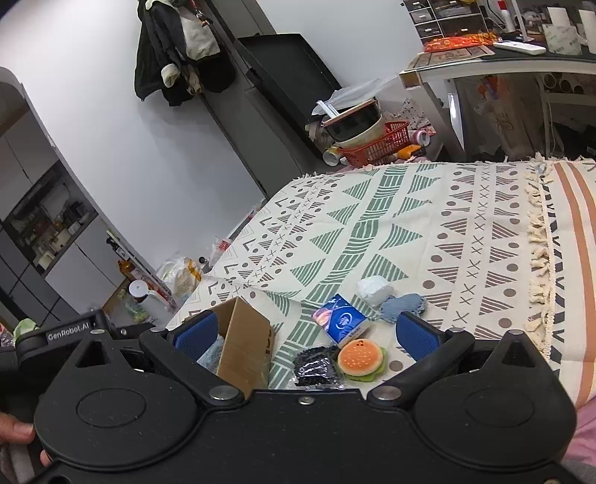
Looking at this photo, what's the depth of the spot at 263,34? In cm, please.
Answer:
Around 98.3 cm.
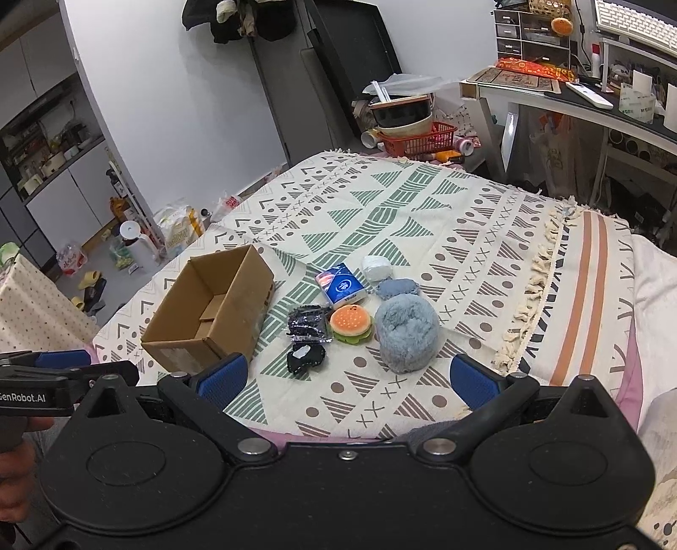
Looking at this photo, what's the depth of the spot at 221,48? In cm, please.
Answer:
Around 125.7 cm.
